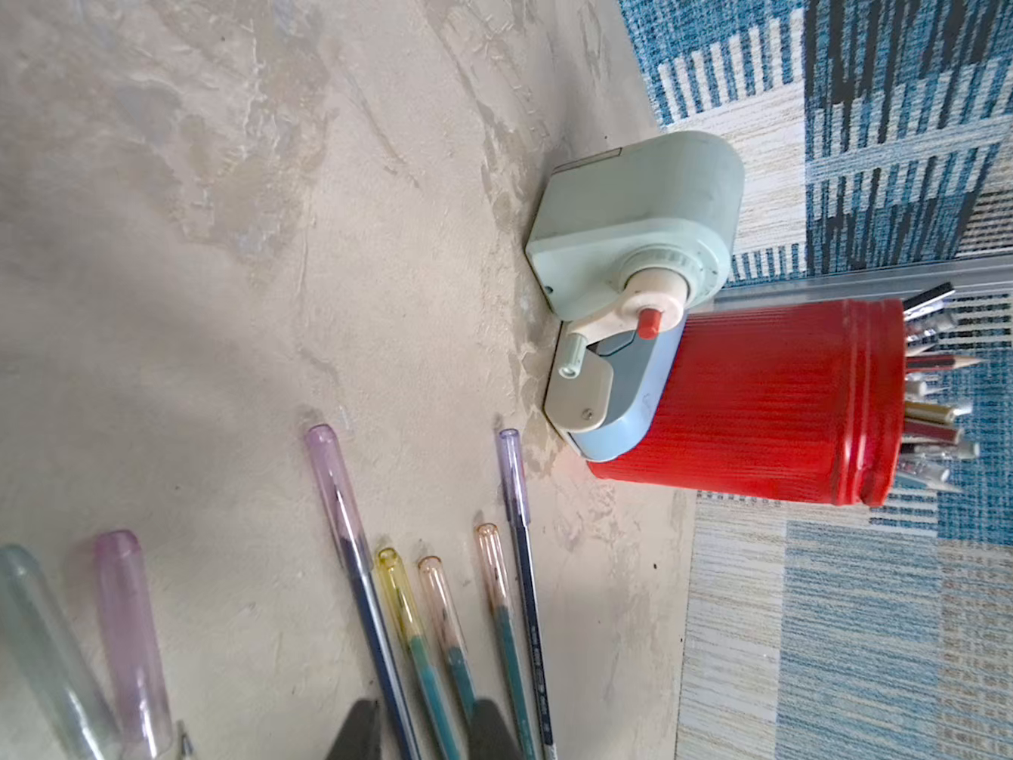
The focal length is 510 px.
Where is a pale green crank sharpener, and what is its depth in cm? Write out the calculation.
Pixel: (628, 247)
Edges: (526, 255), (691, 311)
Size in the image = √((691 - 526)² + (311 - 255)²) = 174 px
True size ≈ 7.9 cm
Distance from the camera = focal length · true size / size in the image = 510 · 7.9 / 174 = 23.2 cm
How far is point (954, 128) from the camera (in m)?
0.454
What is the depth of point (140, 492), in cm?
11.4
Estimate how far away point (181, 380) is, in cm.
12.0
